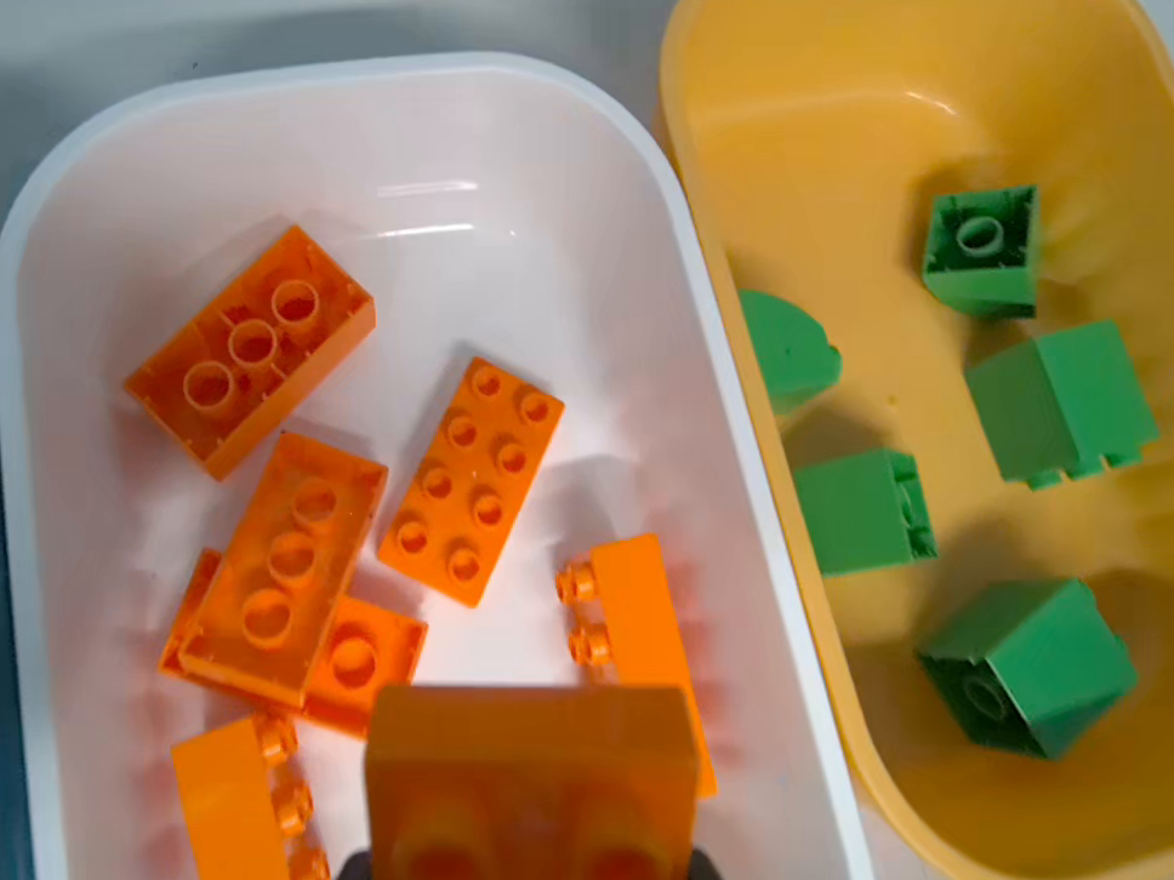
[INFO] the small orange studded plastic brick at (x=450, y=525) longest dimension: 6.2 cm
[INFO] the small orange studded plastic brick at (x=450, y=525) grasp width: 3.0 cm
[INFO] distance the mustard-yellow plastic tub at (x=887, y=66) to the small orange studded plastic brick at (x=450, y=525): 20.9 cm
